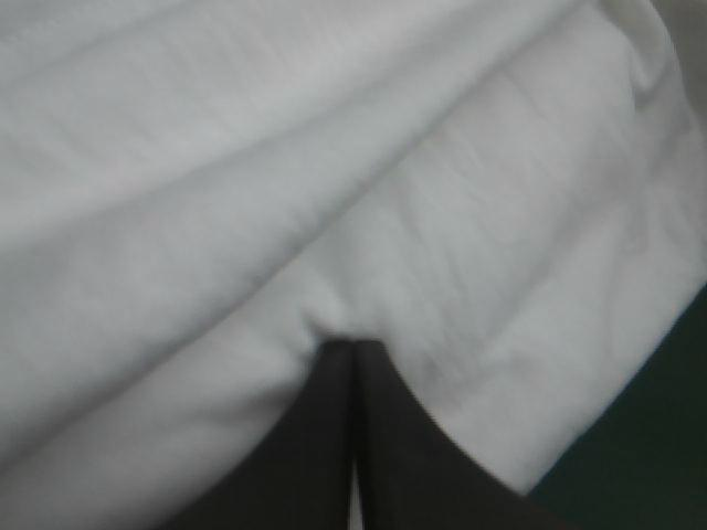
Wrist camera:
Prompt: Has the surface at (256, 457) got more than 0.031 metres of space between it and the camera? True or false?
Response: true

Prompt: If you stretched a string from the surface at (256, 457) straight to the surface at (194, 210), how long would it be?
Response: approximately 0.051 metres

Prompt: What depth does the camera see the surface at (63, 381) at?
Response: approximately 0.092 metres

